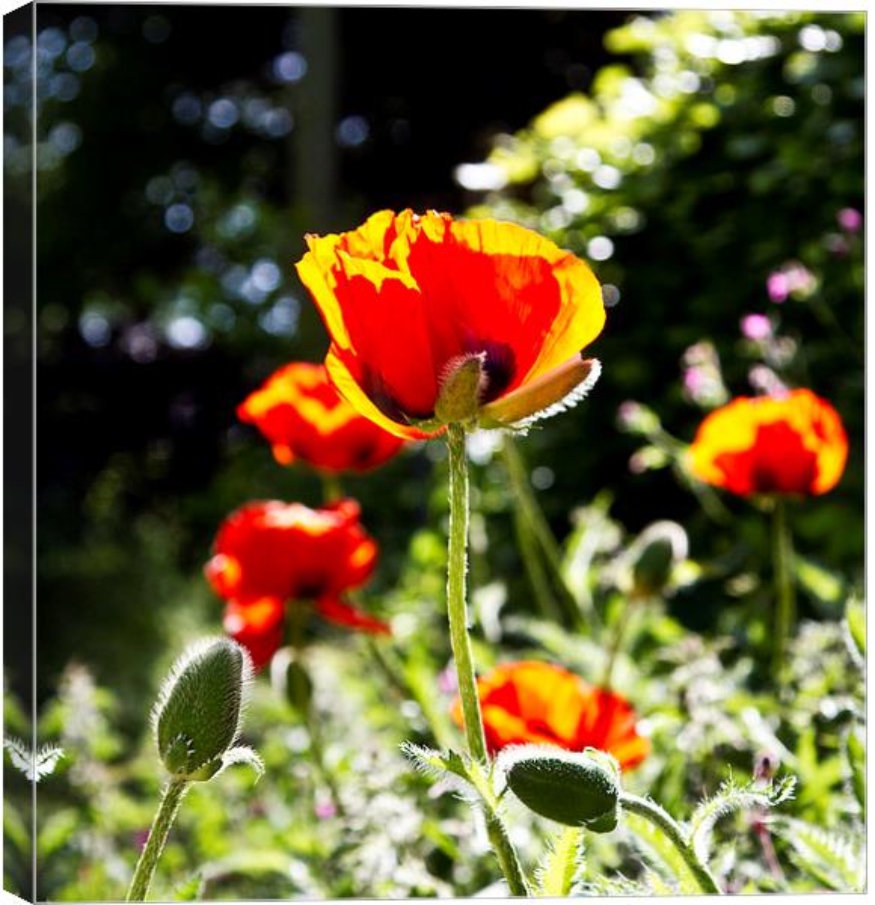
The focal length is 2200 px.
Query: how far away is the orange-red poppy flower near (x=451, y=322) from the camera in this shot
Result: About 27 inches.
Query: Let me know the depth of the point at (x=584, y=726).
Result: Maybe 34 inches.
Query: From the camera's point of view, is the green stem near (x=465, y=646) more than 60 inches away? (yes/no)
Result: No.
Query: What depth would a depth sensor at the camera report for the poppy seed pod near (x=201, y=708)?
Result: Roughly 27 inches from the viewpoint.
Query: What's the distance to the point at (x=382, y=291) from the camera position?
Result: I'd estimate 26 inches.
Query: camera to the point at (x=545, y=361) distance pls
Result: Approximately 27 inches.
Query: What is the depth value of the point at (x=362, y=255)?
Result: It's roughly 27 inches from the lens.
